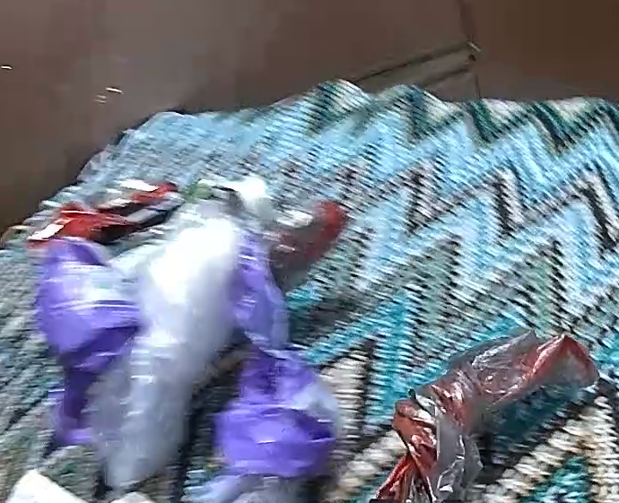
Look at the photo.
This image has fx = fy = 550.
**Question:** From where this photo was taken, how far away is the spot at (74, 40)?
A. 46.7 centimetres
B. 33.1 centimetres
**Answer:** A. 46.7 centimetres

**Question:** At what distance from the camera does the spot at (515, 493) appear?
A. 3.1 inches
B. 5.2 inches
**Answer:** B. 5.2 inches

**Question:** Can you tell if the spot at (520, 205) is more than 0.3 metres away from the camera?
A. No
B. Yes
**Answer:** A. No

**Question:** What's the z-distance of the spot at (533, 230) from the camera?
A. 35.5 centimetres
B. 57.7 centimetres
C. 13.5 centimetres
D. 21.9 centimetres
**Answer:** D. 21.9 centimetres

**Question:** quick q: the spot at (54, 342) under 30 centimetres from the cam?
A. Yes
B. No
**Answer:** A. Yes

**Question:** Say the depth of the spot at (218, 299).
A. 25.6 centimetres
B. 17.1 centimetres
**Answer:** B. 17.1 centimetres

